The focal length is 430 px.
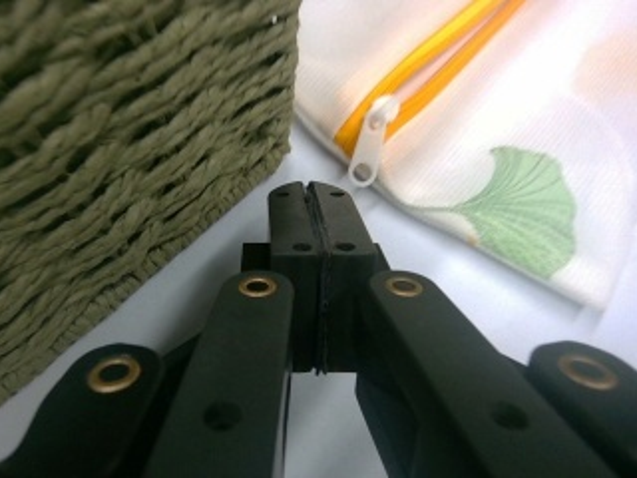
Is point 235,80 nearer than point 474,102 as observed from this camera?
Yes

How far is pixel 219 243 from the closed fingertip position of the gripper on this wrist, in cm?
3.1

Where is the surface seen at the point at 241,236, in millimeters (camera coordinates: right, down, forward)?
(-23, -1, 128)

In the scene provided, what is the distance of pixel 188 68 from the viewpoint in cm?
7.7

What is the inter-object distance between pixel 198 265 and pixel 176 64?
62 mm

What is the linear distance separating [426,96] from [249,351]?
122 mm

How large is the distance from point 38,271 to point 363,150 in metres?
0.093

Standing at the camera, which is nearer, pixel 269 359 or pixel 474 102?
pixel 269 359

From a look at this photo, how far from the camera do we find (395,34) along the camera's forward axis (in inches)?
6.60

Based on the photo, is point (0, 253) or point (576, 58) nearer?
point (0, 253)

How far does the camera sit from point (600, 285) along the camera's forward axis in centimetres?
13.5

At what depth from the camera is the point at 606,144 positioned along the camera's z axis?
157 mm

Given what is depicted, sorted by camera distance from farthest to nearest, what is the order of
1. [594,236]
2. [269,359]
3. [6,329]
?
[594,236] > [6,329] > [269,359]

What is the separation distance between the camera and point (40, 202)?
0.069 meters

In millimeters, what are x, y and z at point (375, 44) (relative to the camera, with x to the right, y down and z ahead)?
(21, -73, 165)

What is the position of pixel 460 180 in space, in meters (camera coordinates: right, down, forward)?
(0.045, -0.019, 0.143)

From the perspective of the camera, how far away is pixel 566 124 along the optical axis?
0.521ft

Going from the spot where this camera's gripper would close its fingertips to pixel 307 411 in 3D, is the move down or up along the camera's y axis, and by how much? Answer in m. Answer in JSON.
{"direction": "down", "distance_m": 0.049}

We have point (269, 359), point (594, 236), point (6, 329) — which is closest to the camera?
point (269, 359)

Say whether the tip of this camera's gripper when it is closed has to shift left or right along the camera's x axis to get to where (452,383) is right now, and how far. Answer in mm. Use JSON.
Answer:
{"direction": "right", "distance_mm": 22}

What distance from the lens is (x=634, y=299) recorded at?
13.5cm

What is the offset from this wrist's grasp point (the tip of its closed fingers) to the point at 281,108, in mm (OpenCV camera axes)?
(-4, -30, 5)

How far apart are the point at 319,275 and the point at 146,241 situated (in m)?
0.048

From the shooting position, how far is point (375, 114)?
13.4 cm

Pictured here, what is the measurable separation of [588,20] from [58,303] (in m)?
0.214

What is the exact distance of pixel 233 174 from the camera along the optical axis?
0.118 meters
